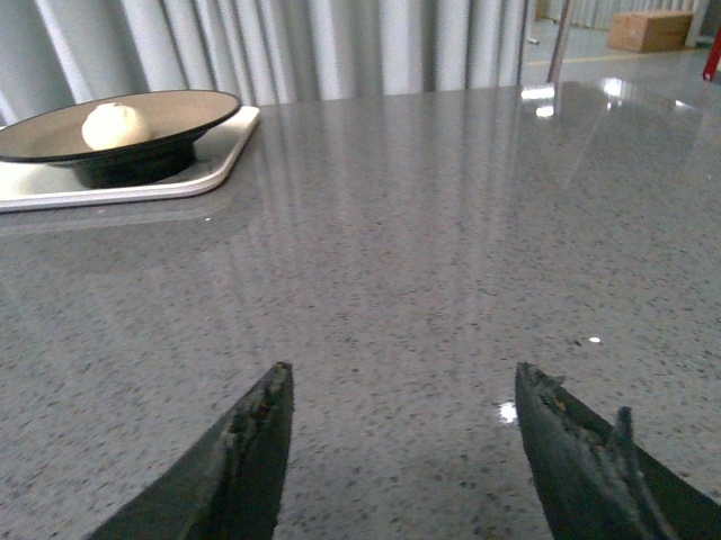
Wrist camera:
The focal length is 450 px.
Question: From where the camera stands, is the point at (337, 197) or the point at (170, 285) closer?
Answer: the point at (170, 285)

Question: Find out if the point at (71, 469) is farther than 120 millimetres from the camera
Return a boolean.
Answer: true

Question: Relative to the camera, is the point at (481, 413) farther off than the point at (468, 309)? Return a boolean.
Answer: false

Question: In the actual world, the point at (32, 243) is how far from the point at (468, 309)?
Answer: approximately 320 millimetres

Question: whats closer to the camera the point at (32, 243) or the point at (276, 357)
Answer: the point at (276, 357)

